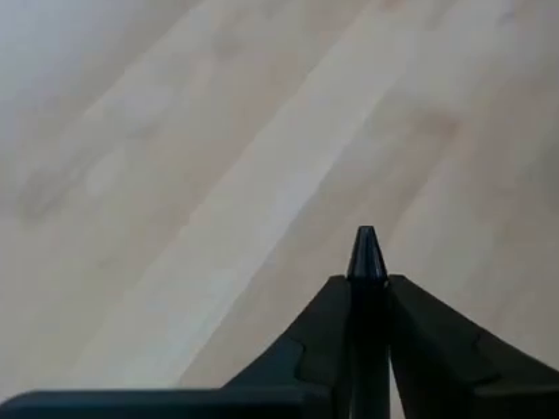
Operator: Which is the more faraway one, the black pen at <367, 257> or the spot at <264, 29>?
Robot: spot at <264, 29>
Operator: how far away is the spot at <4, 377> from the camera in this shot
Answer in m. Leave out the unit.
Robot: 0.208
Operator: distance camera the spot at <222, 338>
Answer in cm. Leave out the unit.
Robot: 20.9
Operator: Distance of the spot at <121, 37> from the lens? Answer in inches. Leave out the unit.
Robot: 11.3
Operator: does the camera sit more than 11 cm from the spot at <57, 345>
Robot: yes
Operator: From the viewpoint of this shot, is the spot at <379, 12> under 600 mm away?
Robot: yes
